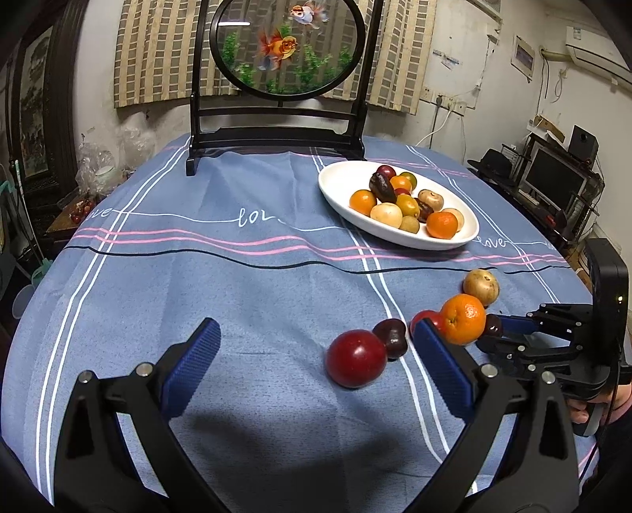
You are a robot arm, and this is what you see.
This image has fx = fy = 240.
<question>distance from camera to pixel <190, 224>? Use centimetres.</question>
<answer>Around 25.9 cm.</answer>
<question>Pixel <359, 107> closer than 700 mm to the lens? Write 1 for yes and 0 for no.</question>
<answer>1</answer>
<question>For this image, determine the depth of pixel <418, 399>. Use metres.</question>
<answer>Around 0.146 m.</answer>
